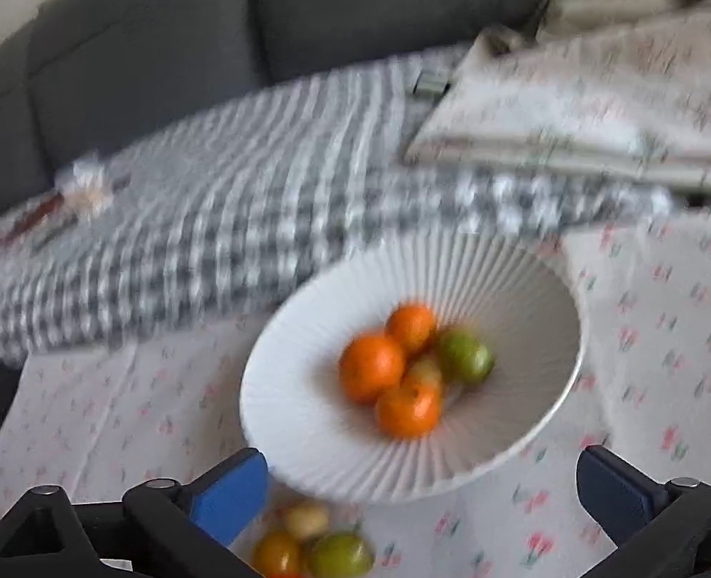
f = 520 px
From the camera's viewpoint, is the white ribbed plate at [309, 403] closer in than the orange tomato at [276, 553]? Return a boolean. -> false
Estimate depth: the spot at [118, 357]. (in centimeters) Number only. -> 49.9
Which one's nearer, the green fruit at [464, 357] or the spot at [539, 490]? -> spot at [539, 490]
does the spot at [315, 427] exceed 53 centimetres in distance from the camera
Return a boolean. -> false
So how far away from us is the spot at [483, 146] in this picture? (in centimeters) Number only. -> 41.8
How far is the orange tomato at [276, 553] from the green fruit at [464, 357]? (in centimeters) Number only. -> 15.1
